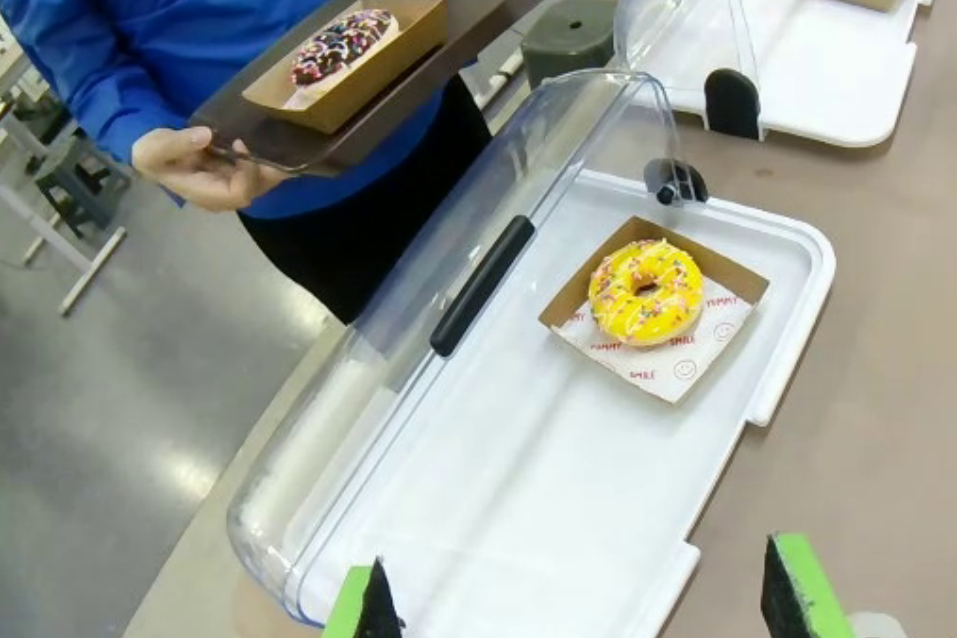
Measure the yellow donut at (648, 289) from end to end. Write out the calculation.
Physical span ≈ 9.3 cm
Endpoints: (594, 318), (697, 267)
Span in pixels = √((697 - 594)² + (318 - 267)²) = 115 px
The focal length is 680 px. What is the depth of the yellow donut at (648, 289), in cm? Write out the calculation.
Distance = focal length × physical span / span in pixels = 680 × 9.3 / 115 = 55.0 cm
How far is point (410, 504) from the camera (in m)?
0.537
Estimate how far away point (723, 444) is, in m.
0.480
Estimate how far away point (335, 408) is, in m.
0.375
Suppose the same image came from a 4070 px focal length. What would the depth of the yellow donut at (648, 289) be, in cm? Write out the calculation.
Distance = focal length × physical span / span in pixels = 4070 × 9.3 / 115 = 329.1 cm
